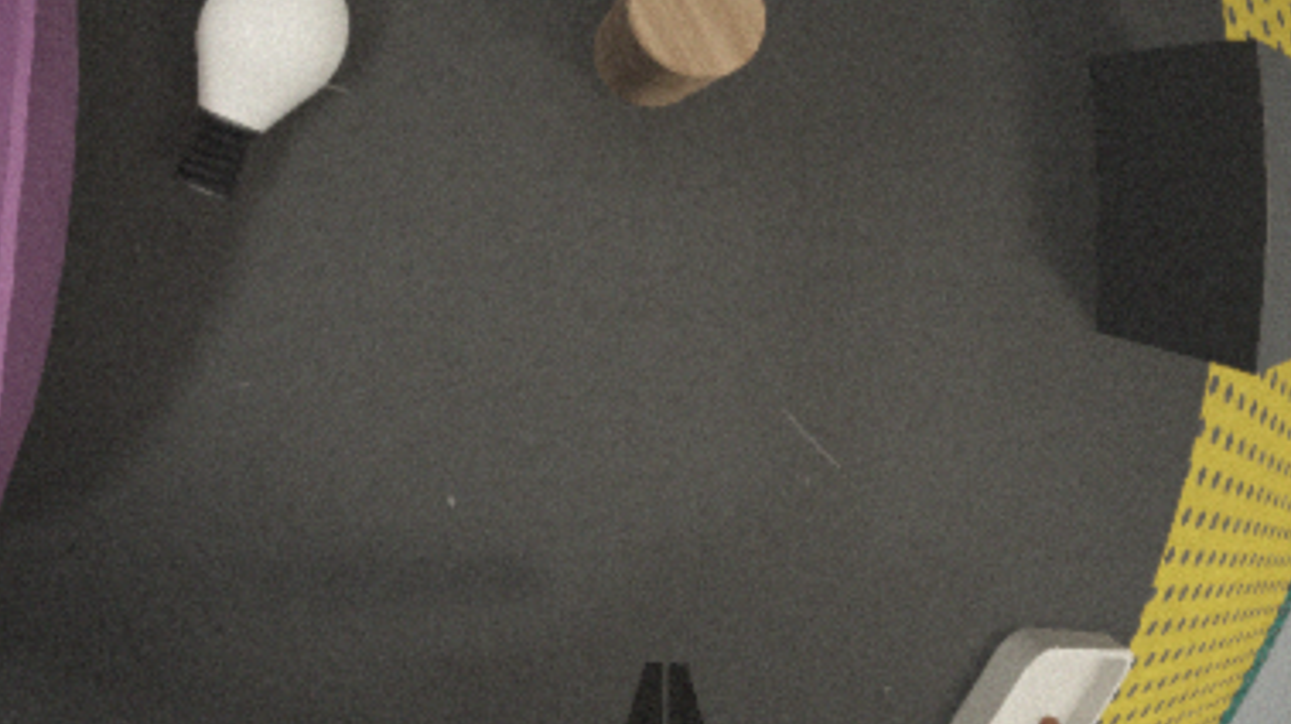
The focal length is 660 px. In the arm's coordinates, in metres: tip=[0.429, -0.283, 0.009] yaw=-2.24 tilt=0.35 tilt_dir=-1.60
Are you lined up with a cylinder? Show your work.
Cylinder: pixel (677, 25)
Where the gripper would land: (632, 601)
Gap right in the image ≈ 0.000 m
Gap up in the image ≈ 0.124 m
Image right, in the arm's axes = (cos(yaw), sin(yaw)) = (cos(-2.24), sin(-2.24)) = (-0.620, -0.784)
Image up, in the arm's axes = (-sin(yaw), cos(yaw)) = (0.784, -0.620)
Move = gap right × image right + gap up × image up = 0.000 × (-0.620, -0.784) + 0.124 × (0.784, -0.620) = (0.097, -0.077) m
Goal = tip + move = (0.429, -0.283) + (0.097, -0.077) = (0.526, -0.360) m
Length of the move = √(0.097² + (-0.077)²) = 0.124 m
Lined up (within 0.02 m)? 0.124 ≥ 0.02, so no
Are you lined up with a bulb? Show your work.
Bulb: pixel (257, 63)
Where the gripper would land: (632, 601)
Gap right in the image ≈ -0.069 m
Gap up in the image ≈ 0.121 m
Image right, in the arm's axes = (cos(yaw), sin(yaw)) = (cos(-2.24), sin(-2.24)) = (-0.620, -0.784)
Image up, in the arm's axes = (-sin(yaw), cos(yaw)) = (0.784, -0.620)
Move = gap right × image right + gap up × image up = -0.069 × (-0.620, -0.784) + 0.121 × (0.784, -0.620) = (0.138, -0.021) m
Goal = tip + move = (0.429, -0.283) + (0.138, -0.021) = (0.567, -0.304) m
Length of the move = √(0.138² + (-0.021)²) = 0.140 m
Lined up (within 0.02 m)? 0.140 ≥ 0.02, so no
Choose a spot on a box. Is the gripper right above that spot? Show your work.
Box: pixel (1203, 199)
Where the gripper would land: (632, 601)
Gap right in the image ≈ 0.150 m
Gap up in the image ≈ 0.108 m
Image right, in the arm's axes = (cos(yaw), sin(yaw)) = (cos(-2.24), sin(-2.24)) = (-0.620, -0.784)
Image up, in the arm's axes = (-sin(yaw), cos(yaw)) = (0.784, -0.620)
Move = gap right × image right + gap up × image up = 0.150 × (-0.620, -0.784) + 0.108 × (0.784, -0.620) = (-0.008, -0.185) m
Goal = tip + move = (0.429, -0.283) + (-0.008, -0.185) = (0.421, -0.468) m
Length of the move = √((-0.008)² + (-0.185)²) = 0.185 m
Lined up (within 0.02 m)? 0.185 ≥ 0.02, so no
